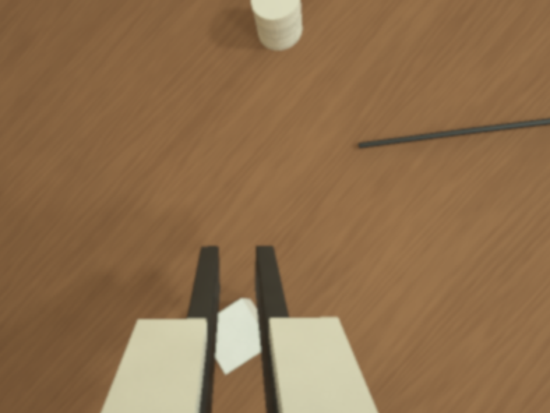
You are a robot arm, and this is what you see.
**Question:** distance from camera to the block at (238, 335) (centimetres)?
**Answer:** 19.4 cm

**Question:** How far into the scene is the point at (325, 263), counting from the camera (centimetres)?
**Answer:** 22.3 cm

**Question:** The cylinder at (278, 13): more than 10 cm from the lens or not? (yes/no)
**Answer:** Yes

**Question:** Estimate the distance from the camera to the point at (496, 106). Use centimetres.
**Answer:** 23.4 cm

